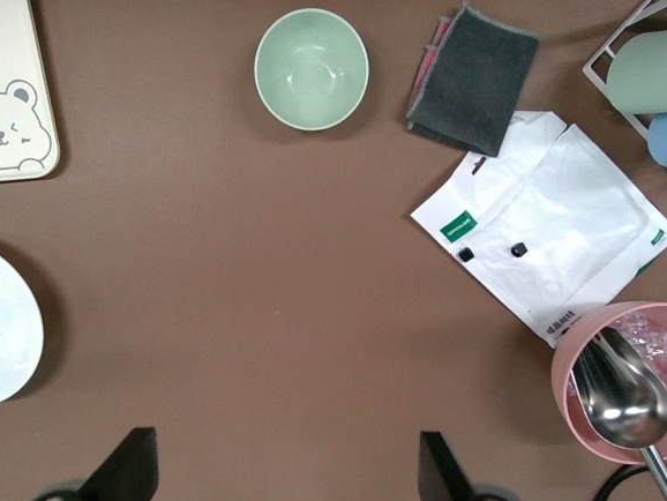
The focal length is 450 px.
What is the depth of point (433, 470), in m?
0.13
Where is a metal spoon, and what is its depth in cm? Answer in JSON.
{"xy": [627, 403], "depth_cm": 53.5}
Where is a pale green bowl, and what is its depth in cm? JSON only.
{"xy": [312, 66], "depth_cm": 50.7}
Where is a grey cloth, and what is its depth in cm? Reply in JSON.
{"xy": [463, 106], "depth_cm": 51.0}
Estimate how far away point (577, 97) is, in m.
0.53
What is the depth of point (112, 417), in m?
0.61
